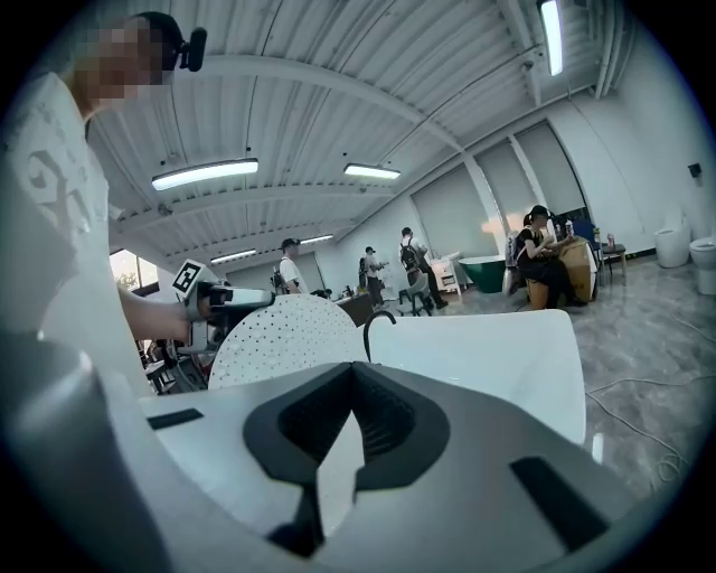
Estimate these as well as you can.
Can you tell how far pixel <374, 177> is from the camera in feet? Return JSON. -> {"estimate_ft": 10.8}
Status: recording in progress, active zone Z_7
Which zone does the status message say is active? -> Z_7
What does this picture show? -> A gripper's-eye view shows a person holding a white sheet dotted with holes by a white basin or tub, with other people around a large room.
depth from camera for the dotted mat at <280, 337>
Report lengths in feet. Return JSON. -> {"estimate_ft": 0.9}
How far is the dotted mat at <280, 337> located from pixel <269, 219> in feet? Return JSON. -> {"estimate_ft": 13.6}
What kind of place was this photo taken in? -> It was taken in a large indoor room with a shiny grey floor and a white ceiling.
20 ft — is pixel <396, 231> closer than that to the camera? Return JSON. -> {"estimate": true}
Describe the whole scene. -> A person in a white top stands at the left, using a hand-held gripper near a white, perforated, rounded sheet and a smooth white basin or tub. Several other people, some wearing caps, are standing or sitting farther back in the room. There are bright strip lights on the ceiling and white toilets at the right.
